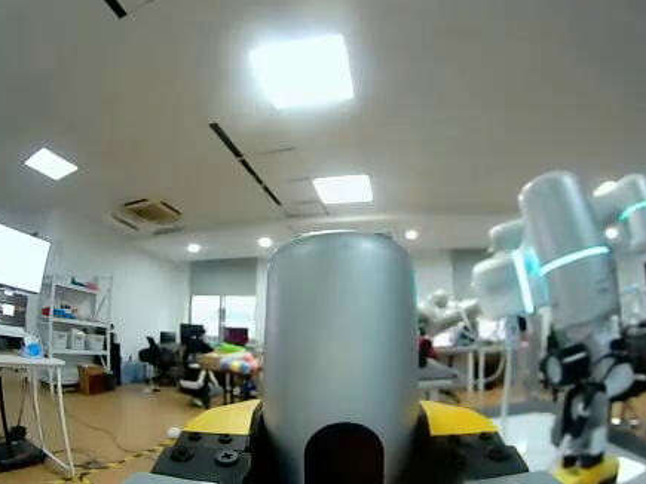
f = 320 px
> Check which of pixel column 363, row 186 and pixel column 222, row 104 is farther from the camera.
pixel column 363, row 186
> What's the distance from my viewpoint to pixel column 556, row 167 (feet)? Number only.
8.7
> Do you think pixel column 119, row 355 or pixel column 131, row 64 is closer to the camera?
pixel column 131, row 64
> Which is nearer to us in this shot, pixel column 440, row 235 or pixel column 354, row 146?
pixel column 354, row 146
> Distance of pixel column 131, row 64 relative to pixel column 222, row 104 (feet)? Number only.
2.6
